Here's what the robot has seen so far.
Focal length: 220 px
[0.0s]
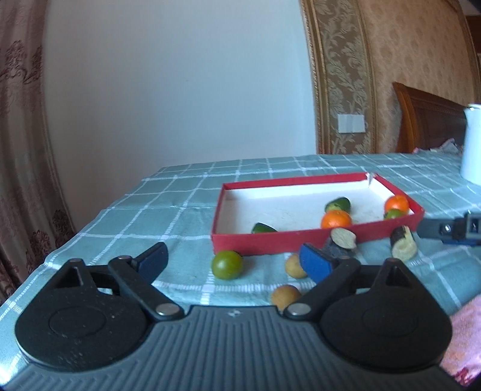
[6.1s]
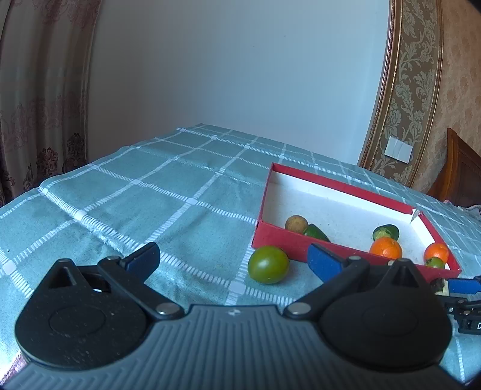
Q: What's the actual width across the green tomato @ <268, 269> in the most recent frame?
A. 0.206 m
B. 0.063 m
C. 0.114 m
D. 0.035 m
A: D
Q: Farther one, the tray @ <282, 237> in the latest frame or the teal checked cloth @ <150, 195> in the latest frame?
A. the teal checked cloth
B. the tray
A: A
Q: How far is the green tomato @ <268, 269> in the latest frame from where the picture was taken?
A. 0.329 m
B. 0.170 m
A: B
